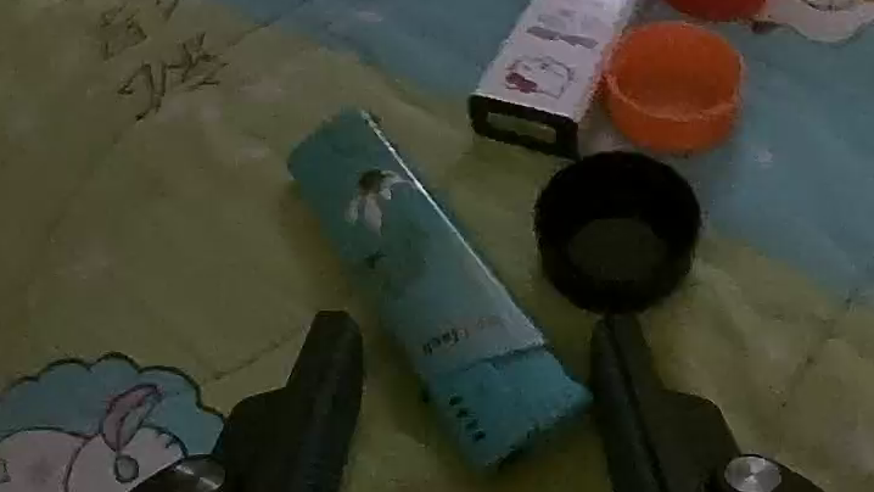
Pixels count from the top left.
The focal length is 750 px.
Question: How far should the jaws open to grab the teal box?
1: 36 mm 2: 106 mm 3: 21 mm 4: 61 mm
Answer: 3: 21 mm

